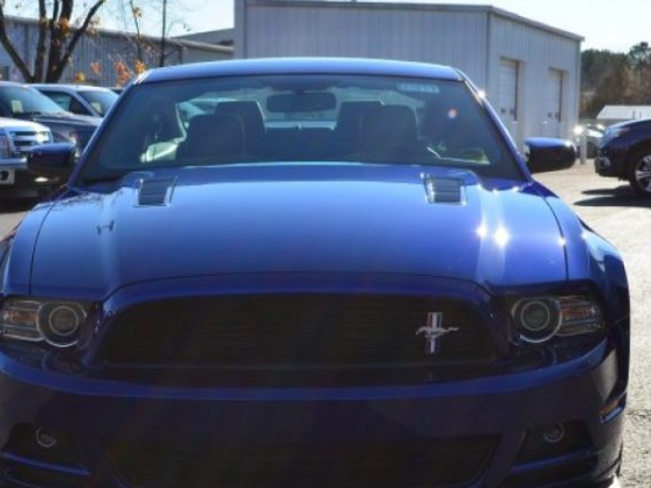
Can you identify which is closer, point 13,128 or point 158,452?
point 158,452

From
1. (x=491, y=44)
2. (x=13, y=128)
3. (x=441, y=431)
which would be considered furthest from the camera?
(x=491, y=44)

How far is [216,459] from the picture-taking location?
10.7ft

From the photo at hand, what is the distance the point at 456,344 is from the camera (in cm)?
335

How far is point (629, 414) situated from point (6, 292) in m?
2.93

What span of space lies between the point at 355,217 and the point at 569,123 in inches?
1655

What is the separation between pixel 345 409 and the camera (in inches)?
125

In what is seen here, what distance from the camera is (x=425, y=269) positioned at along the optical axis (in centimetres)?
345

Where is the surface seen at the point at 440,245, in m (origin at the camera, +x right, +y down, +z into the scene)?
(0.32, 0.00, 3.59)

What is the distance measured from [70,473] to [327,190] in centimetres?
127

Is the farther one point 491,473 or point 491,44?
point 491,44

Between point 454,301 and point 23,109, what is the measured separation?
56.2ft

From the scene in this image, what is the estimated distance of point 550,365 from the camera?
133 inches

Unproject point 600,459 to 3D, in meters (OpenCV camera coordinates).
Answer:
(0.74, 0.58, 3.47)

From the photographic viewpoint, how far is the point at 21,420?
337cm

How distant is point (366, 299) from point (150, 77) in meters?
2.50

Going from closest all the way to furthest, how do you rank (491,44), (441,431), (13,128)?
1. (441,431)
2. (13,128)
3. (491,44)

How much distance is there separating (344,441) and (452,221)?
88 centimetres

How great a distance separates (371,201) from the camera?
13.1ft

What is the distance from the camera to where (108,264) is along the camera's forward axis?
140 inches

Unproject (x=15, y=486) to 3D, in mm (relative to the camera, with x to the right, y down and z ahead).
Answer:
(-832, 650, 3451)

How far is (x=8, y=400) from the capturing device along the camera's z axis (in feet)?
11.2

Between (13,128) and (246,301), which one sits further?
(13,128)
